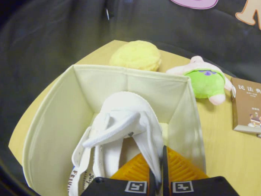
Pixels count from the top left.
depth of the spot at pixel x=65, y=57 (cm)	65
the spot at pixel x=227, y=172 distance from lens (cm)	18
the spot at pixel x=234, y=70 camera distance (cm)	52
deeper object, the spot at pixel x=78, y=141 vs the spot at pixel x=179, y=31	spot at pixel x=179, y=31
the spot at pixel x=95, y=88 depth from viewpoint (cm)	22
the spot at pixel x=153, y=12 z distance from camera (cm)	55
